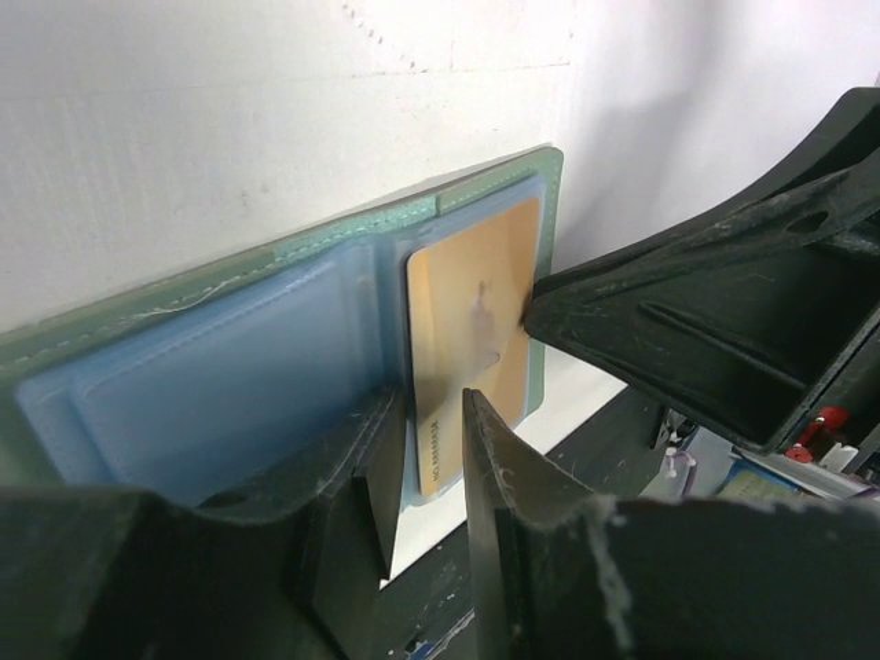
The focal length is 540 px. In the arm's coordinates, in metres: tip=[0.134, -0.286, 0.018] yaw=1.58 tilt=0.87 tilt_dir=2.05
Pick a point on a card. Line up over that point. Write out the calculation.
Card: pixel (469, 281)
Spot straight below the gripper: (417, 386)
Error right in the picture ≈ 0.020 m
Error up in the picture ≈ 0.027 m
Picture right, in the arm's axes = (cos(yaw), sin(yaw)) = (cos(1.58), sin(1.58)) = (-0.009, 1.000)
Picture up, in the arm's axes = (-sin(yaw), cos(yaw)) = (-1.000, -0.009)
Move = error right × picture right + error up × picture up = 0.020 × (-0.009, 1.000) + 0.027 × (-1.000, -0.009) = (-0.027, 0.020) m
New position = tip + move = (0.134, -0.286) + (-0.027, 0.020) = (0.107, -0.266) m
Length of the move = √((-0.027)² + 0.020²) = 0.034 m
Lined up before moving (within 0.02 m)? 0.034 ≥ 0.02, so no
